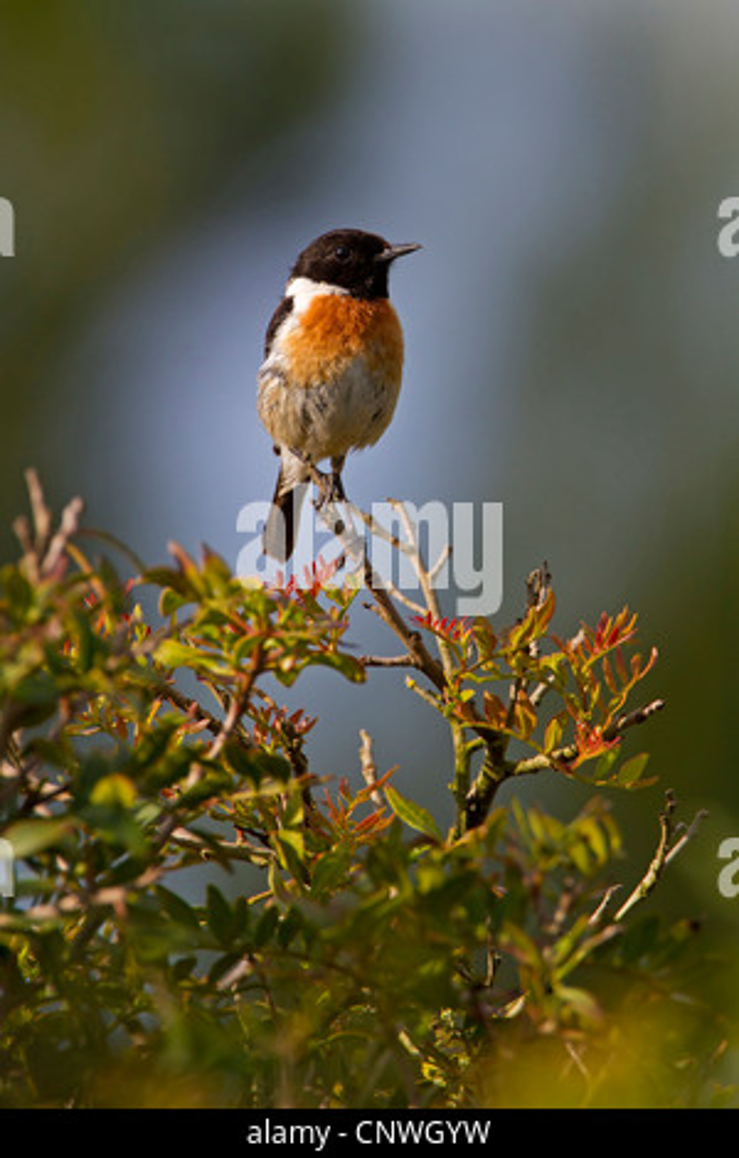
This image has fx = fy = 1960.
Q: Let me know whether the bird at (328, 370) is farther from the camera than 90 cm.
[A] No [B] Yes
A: A
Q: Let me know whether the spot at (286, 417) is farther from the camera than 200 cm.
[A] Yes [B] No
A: B
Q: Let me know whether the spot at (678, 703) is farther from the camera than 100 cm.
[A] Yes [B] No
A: B
